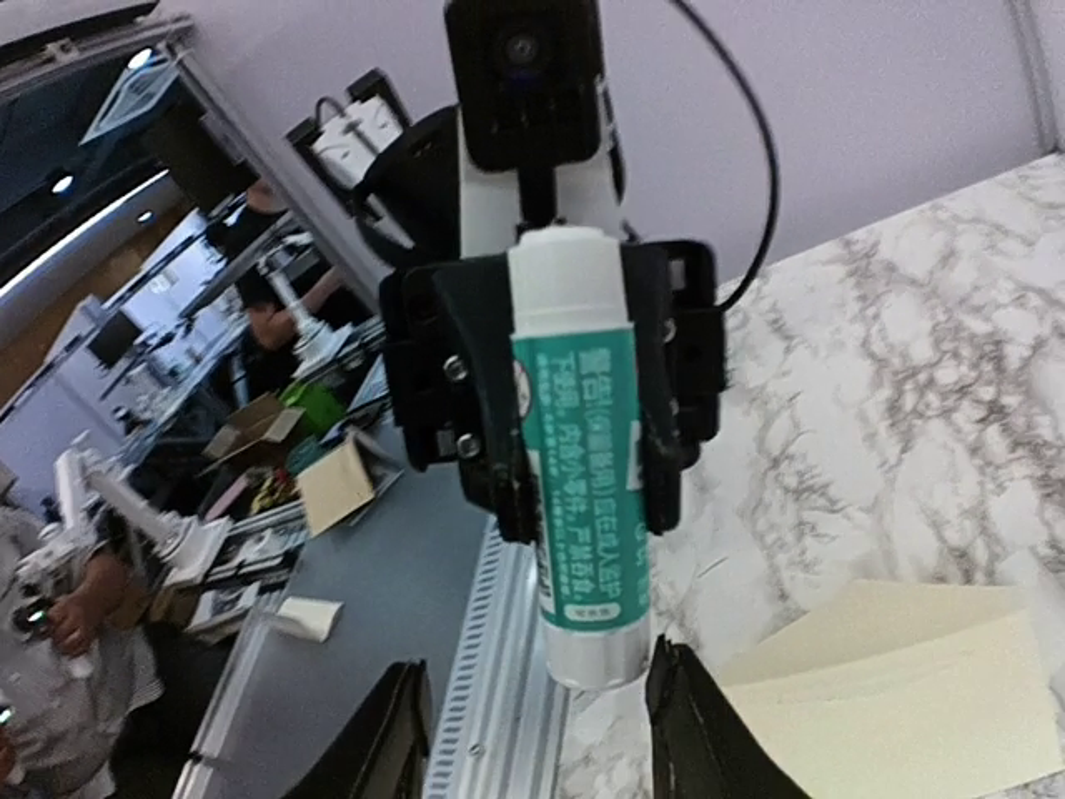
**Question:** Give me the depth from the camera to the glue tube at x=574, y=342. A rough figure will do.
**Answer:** 8 centimetres

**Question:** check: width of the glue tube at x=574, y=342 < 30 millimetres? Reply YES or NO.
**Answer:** YES

